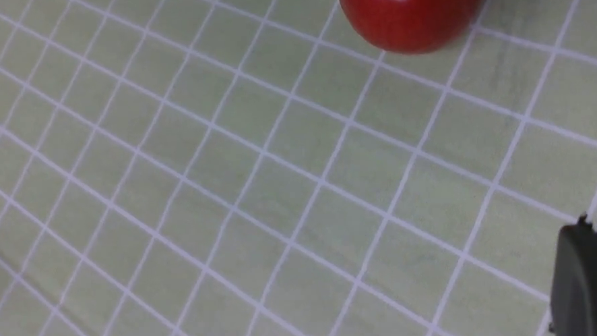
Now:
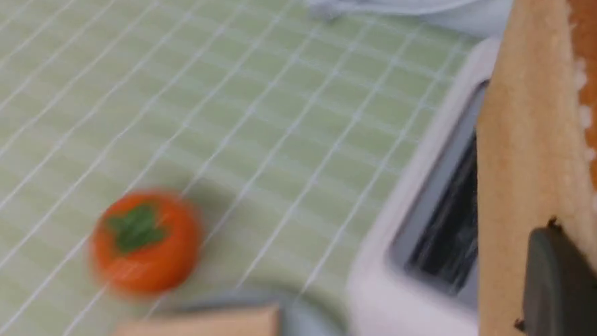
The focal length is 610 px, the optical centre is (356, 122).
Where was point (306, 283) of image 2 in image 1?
out of view
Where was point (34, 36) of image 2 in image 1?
out of view
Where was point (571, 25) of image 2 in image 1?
out of view
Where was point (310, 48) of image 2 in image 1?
out of view
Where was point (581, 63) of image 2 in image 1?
out of view
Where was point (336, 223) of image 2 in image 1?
out of view
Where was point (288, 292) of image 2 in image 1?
out of view
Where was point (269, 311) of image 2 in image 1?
out of view
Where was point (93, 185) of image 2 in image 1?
out of view
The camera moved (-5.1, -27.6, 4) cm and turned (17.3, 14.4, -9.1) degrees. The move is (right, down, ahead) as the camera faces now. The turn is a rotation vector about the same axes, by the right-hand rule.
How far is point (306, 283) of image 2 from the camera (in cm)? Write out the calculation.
Match in image 1: out of view, so can't triangulate
Estimated depth ~ 48.4 cm
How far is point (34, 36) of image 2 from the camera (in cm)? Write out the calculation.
Match in image 1: out of view, so can't triangulate
Estimated depth ~ 70.5 cm
